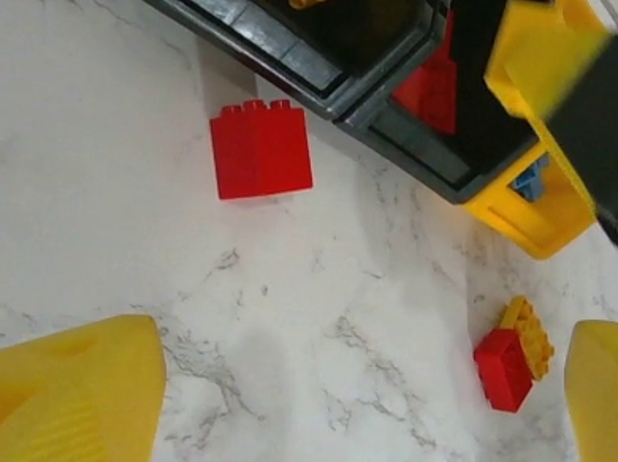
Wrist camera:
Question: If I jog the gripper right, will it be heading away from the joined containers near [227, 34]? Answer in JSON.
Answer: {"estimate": true}

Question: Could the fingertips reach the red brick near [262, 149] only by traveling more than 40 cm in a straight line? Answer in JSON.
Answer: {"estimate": false}

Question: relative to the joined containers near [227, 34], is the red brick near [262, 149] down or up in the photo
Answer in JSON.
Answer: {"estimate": "down"}

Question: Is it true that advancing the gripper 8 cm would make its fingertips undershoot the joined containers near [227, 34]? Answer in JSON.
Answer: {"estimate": true}

